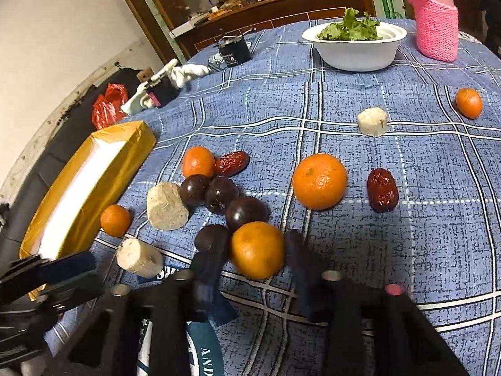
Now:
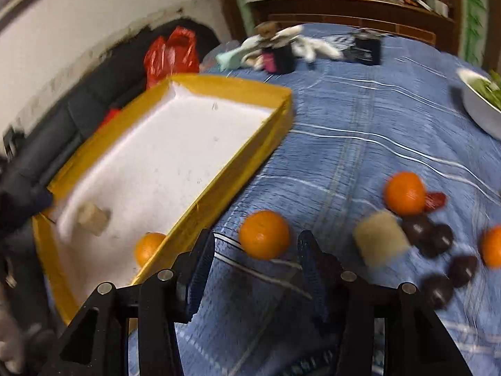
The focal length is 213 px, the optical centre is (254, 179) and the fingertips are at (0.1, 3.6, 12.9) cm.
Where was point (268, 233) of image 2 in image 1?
[112, 218]
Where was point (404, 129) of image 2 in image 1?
[230, 111]
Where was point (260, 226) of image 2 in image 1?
[106, 214]
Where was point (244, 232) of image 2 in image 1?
[102, 220]
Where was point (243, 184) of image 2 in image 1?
[118, 194]
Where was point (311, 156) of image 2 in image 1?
[155, 163]
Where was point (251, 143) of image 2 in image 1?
[111, 167]
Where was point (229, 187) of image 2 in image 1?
[101, 199]
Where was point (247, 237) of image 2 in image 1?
[102, 222]
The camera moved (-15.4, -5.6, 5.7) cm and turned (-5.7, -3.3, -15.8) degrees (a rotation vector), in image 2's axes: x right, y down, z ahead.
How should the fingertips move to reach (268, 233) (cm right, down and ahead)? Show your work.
Match in image 1: (112, 218)
Lens distortion: too large to triangulate
Estimated depth ≈ 13.5 cm
Right of the camera = (x − centre x) × depth / focal length = (268 − 254) × 13.5 / 213 = 0.9 cm
Down from the camera = (y − centre y) × depth / focal length = (233 − 179) × 13.5 / 213 = 3.4 cm
From the fingertips = (right, down, depth) − fingertips = (0.9, 3.4, 13.5) − (0.1, 3.6, 12.9) = (0.8, -0.2, 0.6) cm
Is that point where the fingertips would close? maybe
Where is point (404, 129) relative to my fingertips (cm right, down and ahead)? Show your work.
Match in image 1: (230, 111)
Lens distortion: too large to triangulate
Estimated depth ≈ 18.6 cm
Right of the camera ≈ 16.4 cm
Down from the camera ≈ -5.5 cm
From the fingertips = (right, down, depth) − fingertips = (16.4, -5.5, 18.6) − (0.1, 3.6, 12.9) = (16.3, -9.1, 5.7) cm
Is that point where the fingertips would close? no
